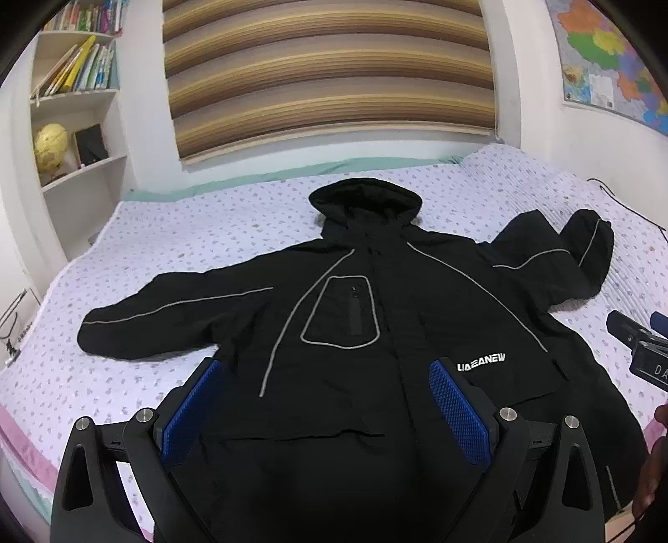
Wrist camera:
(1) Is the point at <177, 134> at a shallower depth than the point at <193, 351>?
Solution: no
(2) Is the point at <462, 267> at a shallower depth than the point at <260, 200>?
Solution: yes
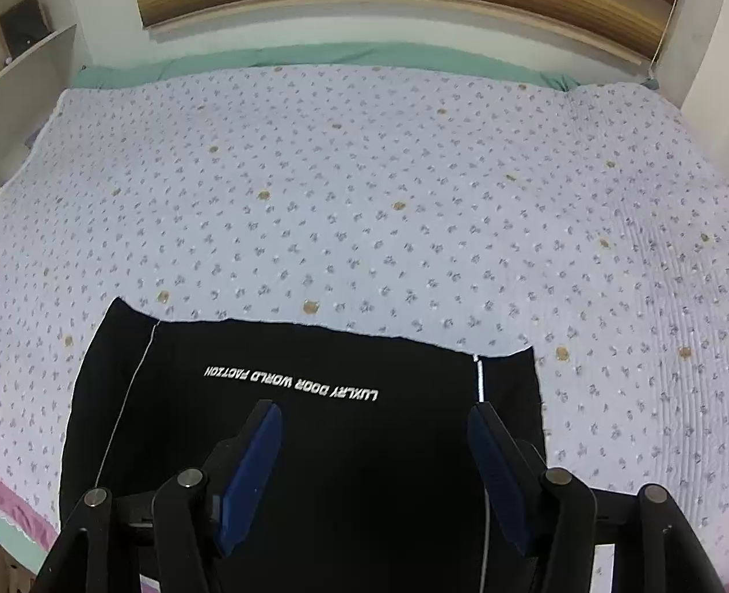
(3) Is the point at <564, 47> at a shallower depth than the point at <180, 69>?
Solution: yes
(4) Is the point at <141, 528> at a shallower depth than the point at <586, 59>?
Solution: yes
